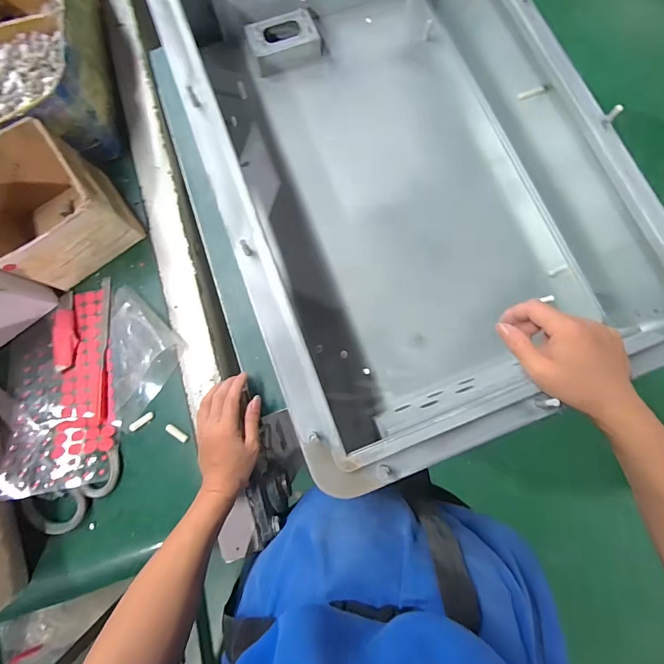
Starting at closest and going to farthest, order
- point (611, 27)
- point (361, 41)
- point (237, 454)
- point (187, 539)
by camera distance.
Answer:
point (187, 539), point (237, 454), point (361, 41), point (611, 27)

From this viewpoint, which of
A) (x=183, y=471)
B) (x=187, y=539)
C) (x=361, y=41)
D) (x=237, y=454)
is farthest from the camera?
(x=361, y=41)

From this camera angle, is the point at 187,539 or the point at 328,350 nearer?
the point at 187,539

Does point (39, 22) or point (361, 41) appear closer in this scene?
point (39, 22)

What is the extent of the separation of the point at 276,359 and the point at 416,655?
0.716ft

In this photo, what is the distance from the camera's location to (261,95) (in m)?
0.53

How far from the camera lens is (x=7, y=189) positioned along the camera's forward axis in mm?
460

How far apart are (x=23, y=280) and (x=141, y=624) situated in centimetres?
37.5

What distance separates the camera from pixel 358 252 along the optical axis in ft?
1.67

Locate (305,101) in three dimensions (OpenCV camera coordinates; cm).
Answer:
(-3.8, -33.4, 51.7)

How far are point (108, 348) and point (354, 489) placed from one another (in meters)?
0.36

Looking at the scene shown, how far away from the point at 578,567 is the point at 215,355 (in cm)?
138.2

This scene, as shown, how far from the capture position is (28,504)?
0.46m

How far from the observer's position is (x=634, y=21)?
1.49 m

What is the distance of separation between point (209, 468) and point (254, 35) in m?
0.58

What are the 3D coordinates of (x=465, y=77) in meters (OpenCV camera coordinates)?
(0.207, -0.397, 0.554)

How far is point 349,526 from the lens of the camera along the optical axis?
410 mm

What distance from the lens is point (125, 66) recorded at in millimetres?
566

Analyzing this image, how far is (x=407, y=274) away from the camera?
19.91 inches

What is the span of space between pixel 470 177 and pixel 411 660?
526 mm

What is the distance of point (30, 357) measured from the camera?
0.49 m

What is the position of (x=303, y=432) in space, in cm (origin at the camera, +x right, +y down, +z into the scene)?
(-2.5, 8.3, 34.4)

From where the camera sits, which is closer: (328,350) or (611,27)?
(328,350)
